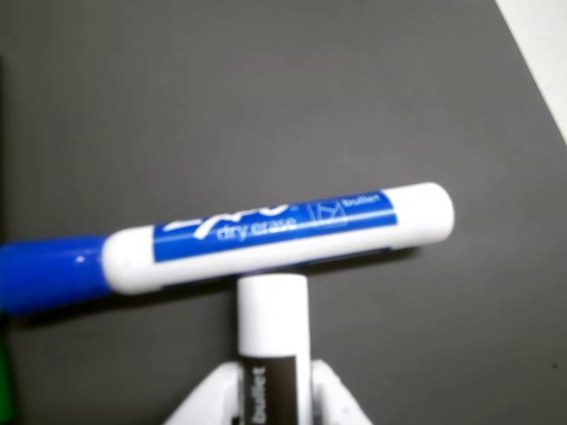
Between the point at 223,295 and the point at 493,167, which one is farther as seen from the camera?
the point at 493,167

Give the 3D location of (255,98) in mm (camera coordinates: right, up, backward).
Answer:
(-10, 44, -113)

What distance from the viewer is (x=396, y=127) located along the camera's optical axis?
11.6 centimetres

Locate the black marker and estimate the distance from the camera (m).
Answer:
(271, 333), 0.073 m

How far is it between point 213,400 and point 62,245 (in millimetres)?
52

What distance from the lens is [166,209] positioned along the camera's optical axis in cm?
9.7

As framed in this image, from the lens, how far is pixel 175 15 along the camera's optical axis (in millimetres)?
120

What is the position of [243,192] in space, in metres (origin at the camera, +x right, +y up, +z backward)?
(-0.013, 0.008, -0.101)

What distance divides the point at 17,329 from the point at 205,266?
0.182 feet

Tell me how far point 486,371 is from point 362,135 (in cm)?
8.6

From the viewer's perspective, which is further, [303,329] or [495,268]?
[495,268]

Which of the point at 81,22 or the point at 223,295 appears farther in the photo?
the point at 81,22

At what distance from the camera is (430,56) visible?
0.421 ft

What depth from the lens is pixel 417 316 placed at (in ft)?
0.316

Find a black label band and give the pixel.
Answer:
(273,390)

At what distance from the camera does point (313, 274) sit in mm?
97

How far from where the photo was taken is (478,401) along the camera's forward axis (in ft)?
0.294

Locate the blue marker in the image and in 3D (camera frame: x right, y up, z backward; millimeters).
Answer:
(266, 235), at (-4, -5, -79)

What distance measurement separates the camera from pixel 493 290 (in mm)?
100

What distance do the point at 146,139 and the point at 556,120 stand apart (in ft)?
0.535
